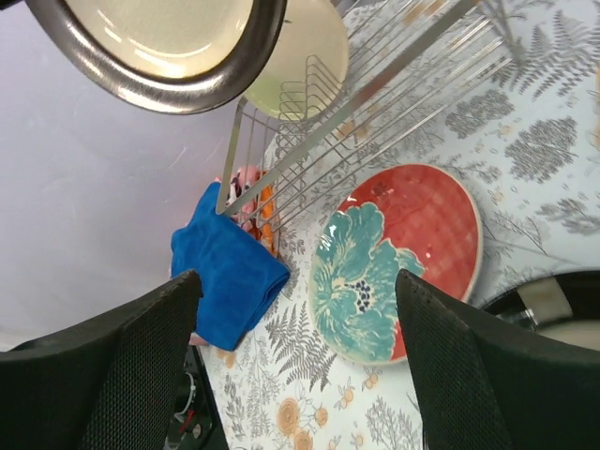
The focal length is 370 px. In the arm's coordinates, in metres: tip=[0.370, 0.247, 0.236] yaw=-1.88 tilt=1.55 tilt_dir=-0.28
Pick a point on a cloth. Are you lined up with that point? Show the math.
Cloth: at (242, 277)
Where the gripper would land if lowered vertically: (526, 379)
Gap right in the image ≈ -0.318 m
Gap up in the image ≈ 0.204 m
Image right, in the arm's axes = (cos(yaw), sin(yaw)) = (cos(-1.88), sin(-1.88)) = (-0.304, -0.953)
Image up, in the arm's axes = (-sin(yaw), cos(yaw)) = (0.953, -0.304)
Move = gap right · image right + gap up · image up = -0.318 · (-0.304, -0.953) + 0.204 · (0.953, -0.304) = (0.291, 0.241) m
Target = tip + move = (0.370, 0.247) + (0.291, 0.241) = (0.661, 0.488) m
Distance to move = √(0.291² + 0.241²) = 0.378 m
Lined up (within 0.02 m)? 0.378 ≥ 0.02, so no
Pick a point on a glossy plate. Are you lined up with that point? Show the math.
Glossy plate: at (411, 217)
Where the gripper would land if lowered vertically: (526, 379)
Gap right in the image ≈ -0.051 m
Gap up in the image ≈ 0.172 m
Image right, in the arm's axes = (cos(yaw), sin(yaw)) = (cos(-1.88), sin(-1.88)) = (-0.304, -0.953)
Image up, in the arm's axes = (-sin(yaw), cos(yaw)) = (0.953, -0.304)
Move = gap right · image right + gap up · image up = -0.051 · (-0.304, -0.953) + 0.172 · (0.953, -0.304) = (0.179, -0.004) m
Target = tip + move = (0.370, 0.247) + (0.179, -0.004) = (0.549, 0.243) m
Distance to move = √(0.179² + (-0.004)²) = 0.179 m
Lined up (within 0.02 m)? 0.179 ≥ 0.02, so no
